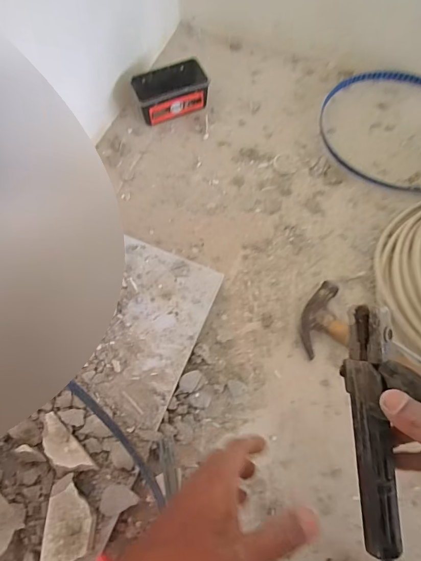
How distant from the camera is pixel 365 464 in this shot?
297mm

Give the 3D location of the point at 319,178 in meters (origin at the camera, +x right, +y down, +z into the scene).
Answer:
(0.193, -0.182, 0.672)

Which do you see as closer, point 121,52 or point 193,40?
point 121,52

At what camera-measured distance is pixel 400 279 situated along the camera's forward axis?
0.556m

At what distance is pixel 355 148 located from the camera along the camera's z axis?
27.75 inches

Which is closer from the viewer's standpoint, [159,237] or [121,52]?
[159,237]

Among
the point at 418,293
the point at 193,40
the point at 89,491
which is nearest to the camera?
the point at 89,491

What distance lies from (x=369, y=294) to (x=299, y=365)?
15.9cm

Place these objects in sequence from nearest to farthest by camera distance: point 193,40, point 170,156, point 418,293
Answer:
point 418,293, point 170,156, point 193,40

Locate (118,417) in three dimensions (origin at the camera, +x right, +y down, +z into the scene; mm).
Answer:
(-119, 177, 491)

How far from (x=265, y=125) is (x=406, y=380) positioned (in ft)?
1.932

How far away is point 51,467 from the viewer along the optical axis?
0.455 metres

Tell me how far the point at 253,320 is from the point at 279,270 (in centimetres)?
9.4

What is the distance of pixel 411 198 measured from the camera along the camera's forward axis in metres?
0.653

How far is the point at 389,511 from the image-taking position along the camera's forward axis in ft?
0.974

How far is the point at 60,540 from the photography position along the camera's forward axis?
41.8 centimetres

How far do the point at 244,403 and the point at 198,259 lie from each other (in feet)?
0.774

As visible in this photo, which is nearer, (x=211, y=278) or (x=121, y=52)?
(x=211, y=278)

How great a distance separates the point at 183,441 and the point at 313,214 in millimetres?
414

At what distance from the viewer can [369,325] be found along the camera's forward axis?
28.9cm

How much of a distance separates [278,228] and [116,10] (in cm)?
48.7

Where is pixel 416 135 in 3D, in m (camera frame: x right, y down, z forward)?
(0.379, -0.267, 0.699)

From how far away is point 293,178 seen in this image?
677mm
